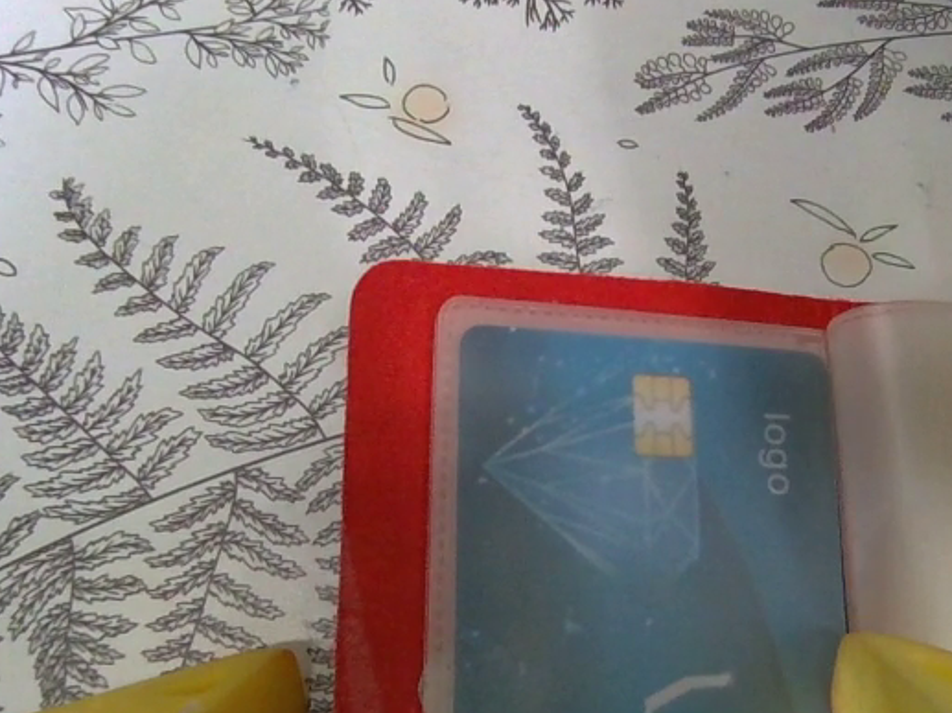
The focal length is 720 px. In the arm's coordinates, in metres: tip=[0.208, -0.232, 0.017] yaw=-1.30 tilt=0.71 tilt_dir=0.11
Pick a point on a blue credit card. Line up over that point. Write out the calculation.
Blue credit card: pixel (650, 601)
Going straight down, the gripper lands at: (566, 676)
Offset right in the image ≈ 0.010 m
Offset up in the image ≈ 0.009 m
Image right, in the arm's axes = (cos(yaw), sin(yaw)) = (cos(-1.30), sin(-1.30)) = (0.267, -0.964)
Image up, in the arm's axes = (-sin(yaw), cos(yaw)) = (0.964, 0.267)
Move = offset right · image right + offset up · image up = 0.010 · (0.267, -0.964) + 0.009 · (0.964, 0.267) = (0.011, -0.007) m
Goal = tip + move = (0.208, -0.232) + (0.011, -0.007) = (0.219, -0.239) m
Length of the move = √(0.011² + (-0.007)²) = 0.013 m
Lined up before the move (within 0.02 m)? 0.013 < 0.02, so yes
